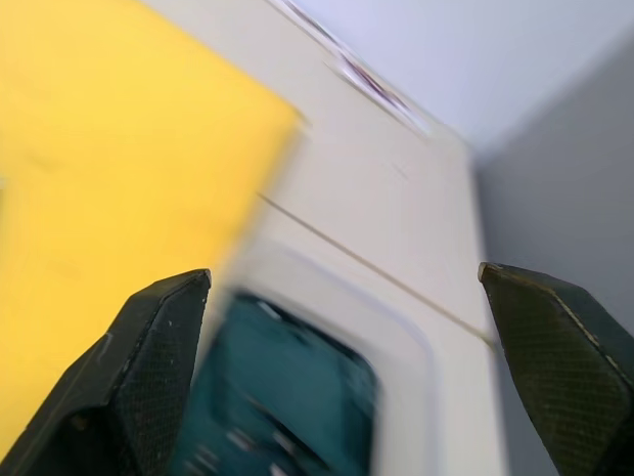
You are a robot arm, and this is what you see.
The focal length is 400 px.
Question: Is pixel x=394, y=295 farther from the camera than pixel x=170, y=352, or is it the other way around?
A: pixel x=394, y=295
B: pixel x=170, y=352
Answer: A

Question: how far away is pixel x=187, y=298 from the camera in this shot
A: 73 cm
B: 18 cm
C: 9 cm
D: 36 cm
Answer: C

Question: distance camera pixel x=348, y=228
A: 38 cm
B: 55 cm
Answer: A

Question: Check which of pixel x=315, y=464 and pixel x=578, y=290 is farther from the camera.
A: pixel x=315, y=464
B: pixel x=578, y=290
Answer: A

